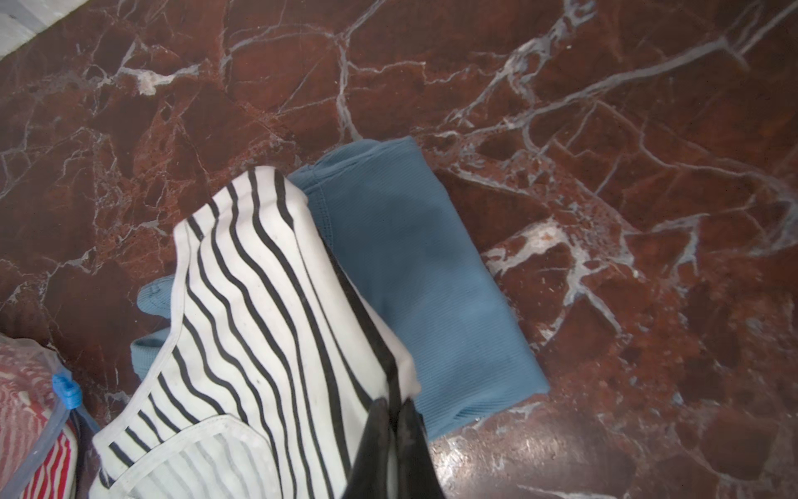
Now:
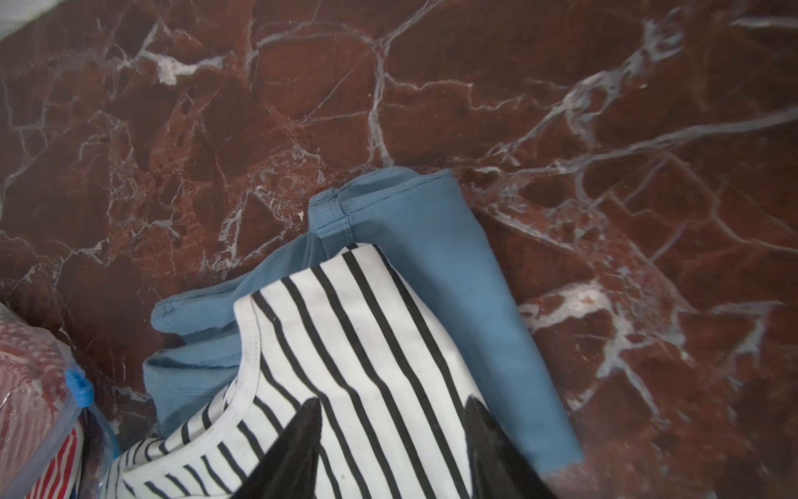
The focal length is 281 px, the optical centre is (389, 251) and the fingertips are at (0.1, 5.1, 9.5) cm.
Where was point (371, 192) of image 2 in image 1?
[341, 161]
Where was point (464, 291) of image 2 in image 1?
[430, 243]
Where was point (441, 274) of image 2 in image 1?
[408, 229]
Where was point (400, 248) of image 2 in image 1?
[370, 209]
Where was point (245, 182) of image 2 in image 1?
[227, 175]
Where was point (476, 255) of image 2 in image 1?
[441, 206]
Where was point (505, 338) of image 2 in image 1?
[470, 282]
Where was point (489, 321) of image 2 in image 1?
[455, 268]
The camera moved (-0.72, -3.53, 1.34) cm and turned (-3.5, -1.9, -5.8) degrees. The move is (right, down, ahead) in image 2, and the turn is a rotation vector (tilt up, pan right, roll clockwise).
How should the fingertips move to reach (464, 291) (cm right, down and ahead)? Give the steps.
Same point in image 1: (430, 243)
Lens distortion: small
Without the rotation = (430, 243) rotated by (3.5, 1.9, 5.8) degrees = (441, 230)
Shift in y = 230 − 291 = -61 px
Pixels from centre = 230 − 251 = -21 px
Depth = (focal length × move down − pixels from centre × move ahead) ÷ shift = (281 × (-3.53) − (-21) × 1.34) ÷ (-61) = (-991.93 − (-28.14)) ÷ (-61) = -963.79 ÷ (-61) = 15.8 cm
Right of the camera ≈ 4.2 cm
Down from the camera ≈ 2.1 cm
From the fingertips = (right, down, depth) − fingertips = (4.2, 2.1, 15.8) − (0.1, 5.1, 9.5) = (4.1, -3.0, 6.3) cm
Between the fingers? no
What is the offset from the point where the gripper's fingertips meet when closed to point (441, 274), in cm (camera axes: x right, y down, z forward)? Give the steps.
Same point in image 1: (408, 229)
Lens distortion: small
Without the rotation = (408, 229) rotated by (3.5, 1.9, 5.8) degrees = (421, 214)
Shift in y = 214 − 274 = -60 px
Pixels from centre = 214 − 251 = -37 px
Depth = (focal length × move down − pixels from centre × move ahead) ÷ shift = (281 × (-3.53) − (-37) × 1.34) ÷ (-60) = (-991.93 − (-49.58)) ÷ (-60) = -942.35 ÷ (-60) = 15.7 cm
Right of the camera = (x − centre x) × depth ÷ focal length = (441 − 389) × 15.7 ÷ 281 = 2.9 cm
Down from the camera = (y − centre y) × depth ÷ focal length = (274 − 251) × 15.7 ÷ 281 = 1.3 cm
From the fingertips = (right, down, depth) − fingertips = (2.9, 1.3, 15.7) − (0.1, 5.1, 9.5) = (2.8, -3.8, 6.2) cm
Between the fingers? no
